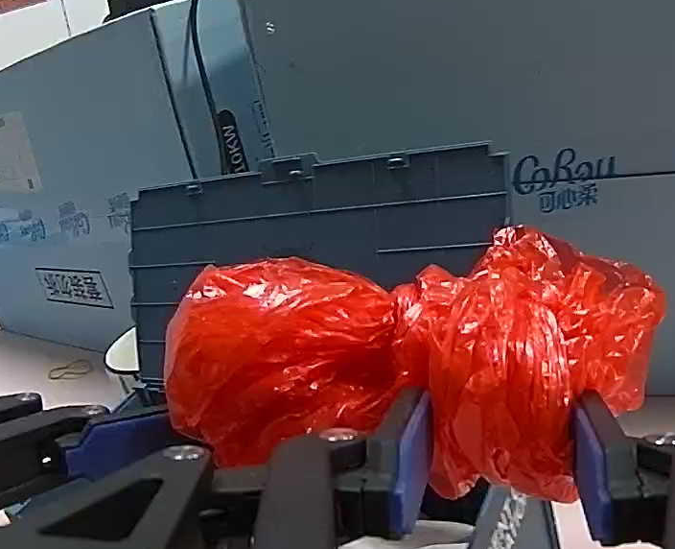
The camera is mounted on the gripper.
the point at (262, 517) depth (from camera) - 0.080 metres
the point at (42, 243) depth value - 0.655 metres
camera depth of the point at (269, 59) - 0.403 metres
direct distance the point at (570, 71)–the point at (269, 59) - 0.175 metres
real distance the point at (475, 393) to the point at (262, 517) - 0.061 metres
